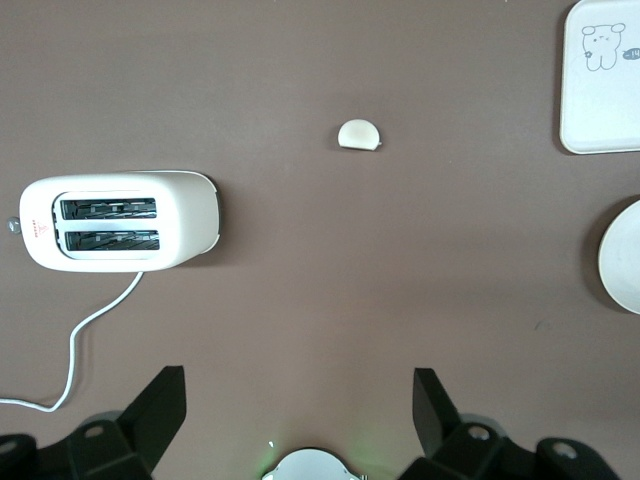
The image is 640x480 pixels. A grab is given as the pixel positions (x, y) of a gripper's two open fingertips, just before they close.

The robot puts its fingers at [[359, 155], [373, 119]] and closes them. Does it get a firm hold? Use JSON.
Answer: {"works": true}

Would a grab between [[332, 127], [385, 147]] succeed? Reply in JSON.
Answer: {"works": true}

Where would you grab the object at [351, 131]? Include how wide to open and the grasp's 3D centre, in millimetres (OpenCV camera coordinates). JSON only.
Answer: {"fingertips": [[353, 155], [365, 115]], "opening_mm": 63, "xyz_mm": [57, -170, 606]}

